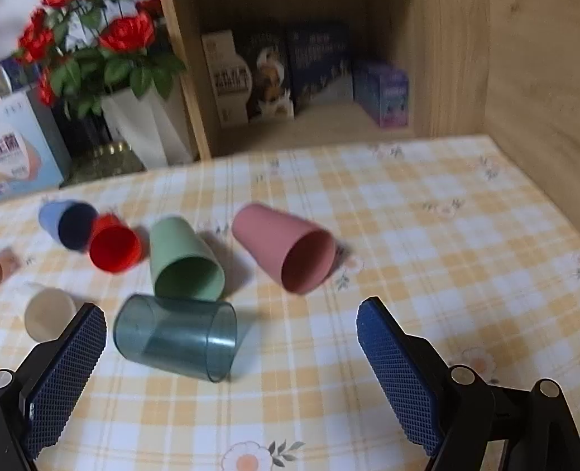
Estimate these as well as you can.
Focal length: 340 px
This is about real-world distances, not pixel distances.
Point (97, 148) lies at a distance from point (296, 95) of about 20.4 inches.
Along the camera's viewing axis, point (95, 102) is 17.5 inches out.
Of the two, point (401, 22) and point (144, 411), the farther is point (401, 22).
